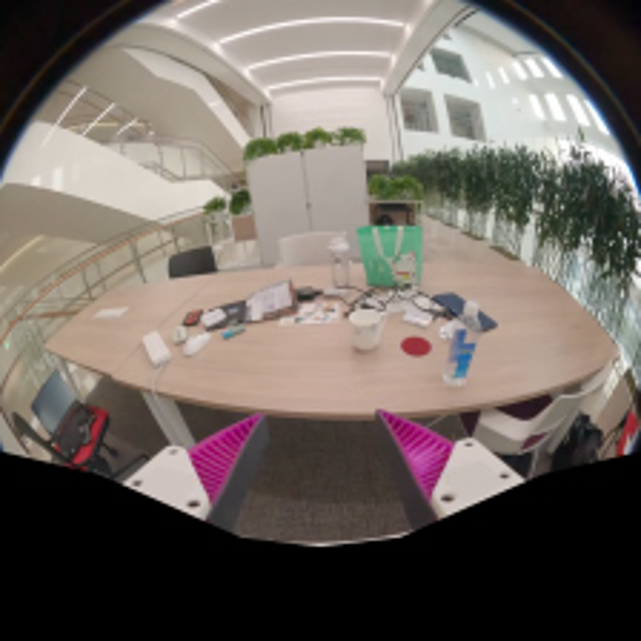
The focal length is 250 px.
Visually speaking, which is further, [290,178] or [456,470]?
[290,178]

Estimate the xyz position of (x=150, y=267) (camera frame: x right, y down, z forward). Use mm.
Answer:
(-3119, -936, 3677)

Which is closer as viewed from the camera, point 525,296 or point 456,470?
point 456,470

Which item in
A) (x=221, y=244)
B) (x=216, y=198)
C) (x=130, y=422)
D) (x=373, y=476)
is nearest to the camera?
(x=373, y=476)

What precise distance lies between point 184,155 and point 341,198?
3.990m

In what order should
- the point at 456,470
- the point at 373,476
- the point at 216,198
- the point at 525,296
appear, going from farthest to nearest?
1. the point at 216,198
2. the point at 373,476
3. the point at 525,296
4. the point at 456,470

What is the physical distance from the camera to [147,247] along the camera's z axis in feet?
11.704

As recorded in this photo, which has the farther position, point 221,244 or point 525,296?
point 221,244

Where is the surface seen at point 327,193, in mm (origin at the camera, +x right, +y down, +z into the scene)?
(72, -1647, 2983)

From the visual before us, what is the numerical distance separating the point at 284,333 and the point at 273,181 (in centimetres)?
288.0

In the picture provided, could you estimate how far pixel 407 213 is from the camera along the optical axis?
3.187 meters

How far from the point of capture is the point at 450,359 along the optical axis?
1.678 feet

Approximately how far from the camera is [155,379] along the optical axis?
63.7 cm

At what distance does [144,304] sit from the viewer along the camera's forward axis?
1230mm

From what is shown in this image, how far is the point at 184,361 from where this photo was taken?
719 mm

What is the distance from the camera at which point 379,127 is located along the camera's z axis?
4.703 meters

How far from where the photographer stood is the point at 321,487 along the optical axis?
1.207 metres

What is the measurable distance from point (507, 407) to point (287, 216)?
10.684ft

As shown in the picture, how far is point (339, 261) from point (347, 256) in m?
0.043

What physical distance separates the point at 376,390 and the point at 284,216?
3093 millimetres

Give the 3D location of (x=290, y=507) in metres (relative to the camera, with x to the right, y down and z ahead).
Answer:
(-0.178, 1.063, 1.096)

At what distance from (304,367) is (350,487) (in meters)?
1.017

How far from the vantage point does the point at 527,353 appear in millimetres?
567
